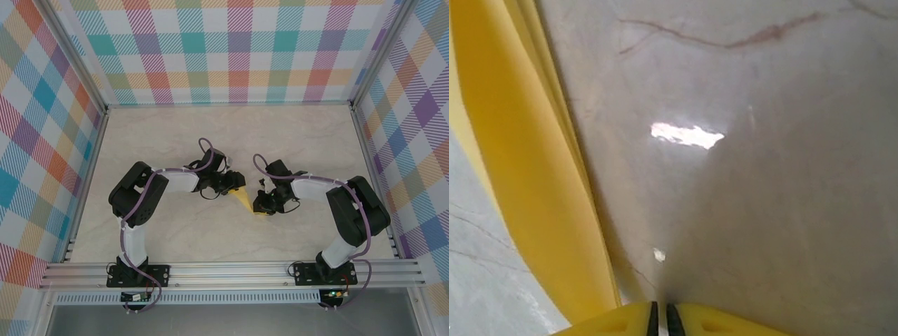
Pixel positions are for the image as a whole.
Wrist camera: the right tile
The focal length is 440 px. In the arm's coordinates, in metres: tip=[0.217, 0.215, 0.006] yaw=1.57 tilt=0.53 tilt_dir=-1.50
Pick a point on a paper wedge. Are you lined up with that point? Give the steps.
Paper wedge: pixel (498, 114)
Where the gripper would land: (666, 324)
Offset right in the image ≈ -0.034 m
Offset up in the image ≈ 0.043 m
Image right, in the arm's axes = (cos(yaw), sin(yaw)) = (cos(1.57), sin(1.57)) = (0.001, 1.000)
Image up, in the arm's axes = (-sin(yaw), cos(yaw)) = (-1.000, 0.001)
Move = offset right × image right + offset up × image up = -0.034 × (0.001, 1.000) + 0.043 × (-1.000, 0.001) = (-0.043, -0.034) m
Goal = tip + move = (0.217, 0.215) + (-0.043, -0.034) = (0.174, 0.181) m
Distance to move = √((-0.043)² + (-0.034)²) = 0.055 m
Lined up (within 0.02 m)? 0.055 ≥ 0.02, so no
